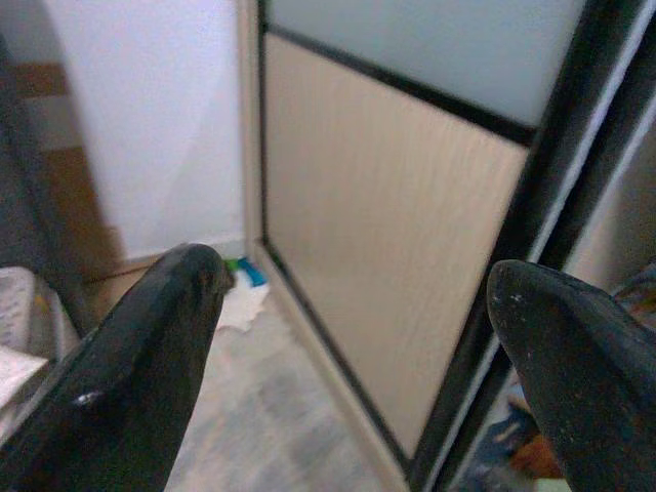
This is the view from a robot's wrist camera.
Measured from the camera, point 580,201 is 40.6 cm away.
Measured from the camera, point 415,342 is 67.1 cm away.
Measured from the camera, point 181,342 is 7.4 cm away.
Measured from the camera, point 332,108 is 75.6 cm away.
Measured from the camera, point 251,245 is 130.3 cm away.
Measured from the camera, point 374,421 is 84.1 cm away.
